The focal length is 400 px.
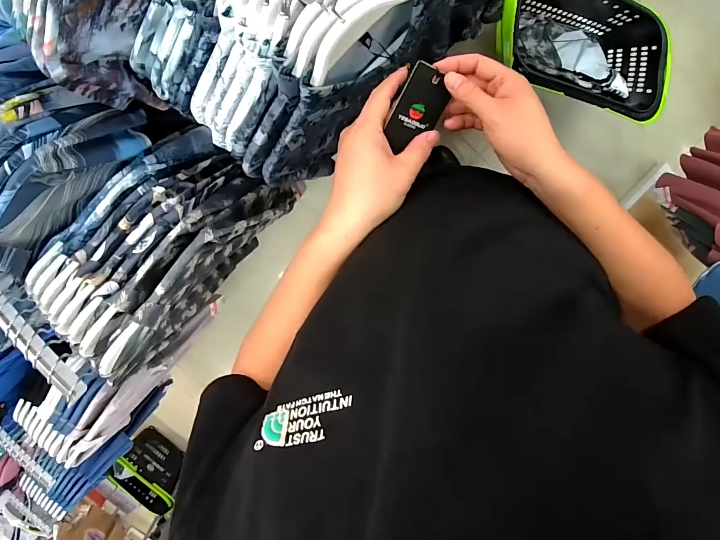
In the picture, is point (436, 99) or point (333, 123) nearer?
point (436, 99)

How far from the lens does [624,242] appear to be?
1.056 ft

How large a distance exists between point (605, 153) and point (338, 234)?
4.583 ft

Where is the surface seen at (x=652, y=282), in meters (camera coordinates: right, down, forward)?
(0.287, 0.005, 0.316)

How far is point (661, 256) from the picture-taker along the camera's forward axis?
0.322 metres

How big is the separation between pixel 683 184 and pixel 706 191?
0.339 feet

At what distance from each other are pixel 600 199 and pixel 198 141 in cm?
63.0

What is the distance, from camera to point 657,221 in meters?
1.204

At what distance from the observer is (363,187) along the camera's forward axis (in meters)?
0.352

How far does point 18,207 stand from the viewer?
1.265 feet

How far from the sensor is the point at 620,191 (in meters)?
1.370

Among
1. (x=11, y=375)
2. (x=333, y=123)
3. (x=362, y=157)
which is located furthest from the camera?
(x=11, y=375)

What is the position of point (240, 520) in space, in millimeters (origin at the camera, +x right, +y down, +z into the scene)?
(-72, 148, 197)

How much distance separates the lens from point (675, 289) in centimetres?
31.5

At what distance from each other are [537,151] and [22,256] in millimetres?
675

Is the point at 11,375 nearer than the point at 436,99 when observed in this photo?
No

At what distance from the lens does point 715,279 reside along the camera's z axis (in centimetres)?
59.9

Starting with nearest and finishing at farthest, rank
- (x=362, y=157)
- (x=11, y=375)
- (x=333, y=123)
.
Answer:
1. (x=362, y=157)
2. (x=333, y=123)
3. (x=11, y=375)

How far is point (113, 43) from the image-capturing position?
0.360 m

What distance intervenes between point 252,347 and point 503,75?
37.0 centimetres

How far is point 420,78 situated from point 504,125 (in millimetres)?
89

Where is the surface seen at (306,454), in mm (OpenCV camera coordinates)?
(-31, 107, 214)
